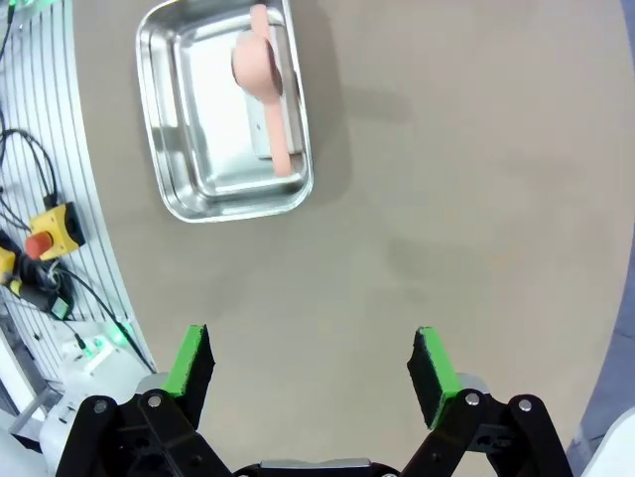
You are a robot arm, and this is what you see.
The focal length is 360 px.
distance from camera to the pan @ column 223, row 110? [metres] 0.302 m
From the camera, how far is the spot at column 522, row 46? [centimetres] 25.6 cm
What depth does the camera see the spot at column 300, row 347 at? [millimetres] 380 mm
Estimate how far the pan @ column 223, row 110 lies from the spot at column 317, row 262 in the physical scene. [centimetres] 16.8 cm
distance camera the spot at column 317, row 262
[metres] 0.345 m
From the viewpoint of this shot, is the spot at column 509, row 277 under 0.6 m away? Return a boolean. true
